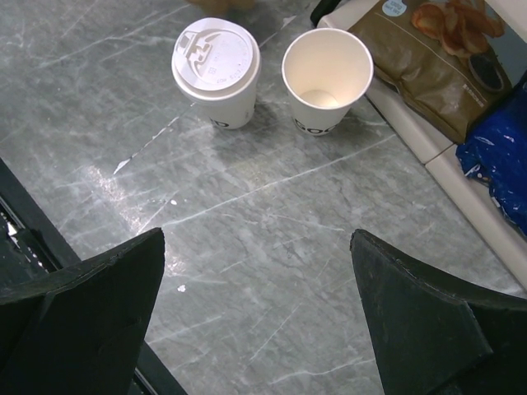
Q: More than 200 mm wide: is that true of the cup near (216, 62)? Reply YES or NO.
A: NO
